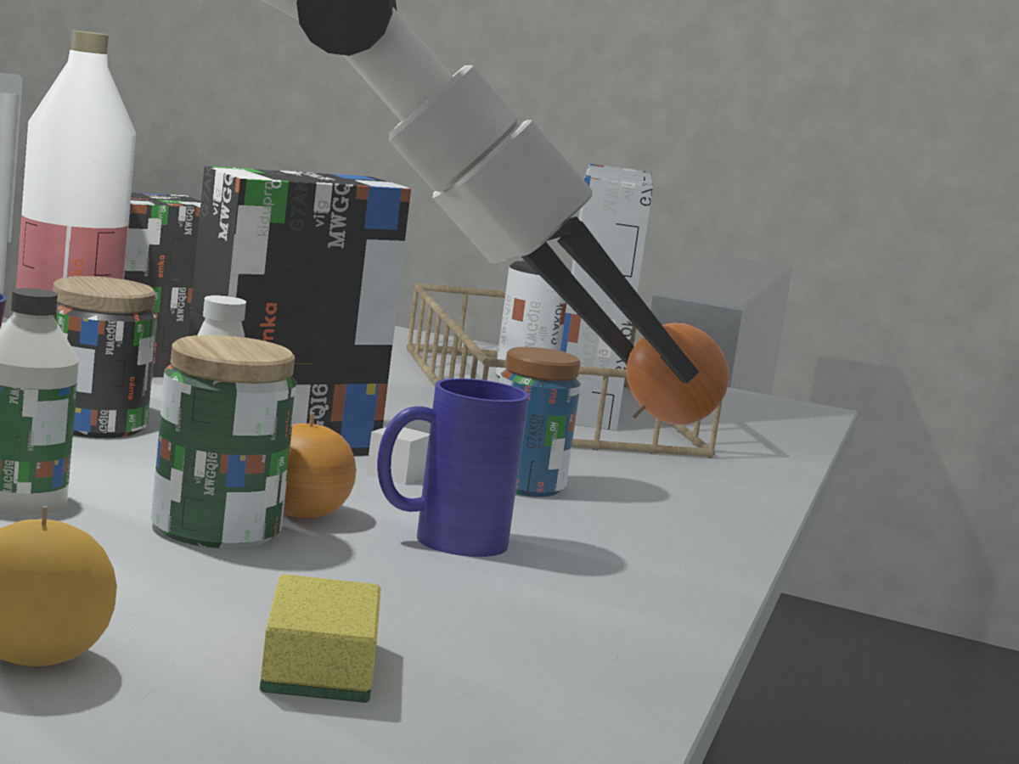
Estimate the camera's range to pixel (154, 274). Measure in m. Return JSON.
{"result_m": 1.60}
What distance is the bottle near (36, 406) from the camera at in m? Return JSON.
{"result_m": 1.17}
For this image, determine the depth of pixel (298, 317). Measure in m. Return JSON.
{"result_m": 1.38}
How far is pixel (256, 143) from me, looking through this camera in m? Return JSON.
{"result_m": 3.76}
How much more remote from the camera is pixel (560, 336) than the box near (310, 281) in m? Return JSON.
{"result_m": 0.42}
is the sponge near (321, 638) behind the mug near (464, 465) depth-wise
Return JSON.
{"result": false}
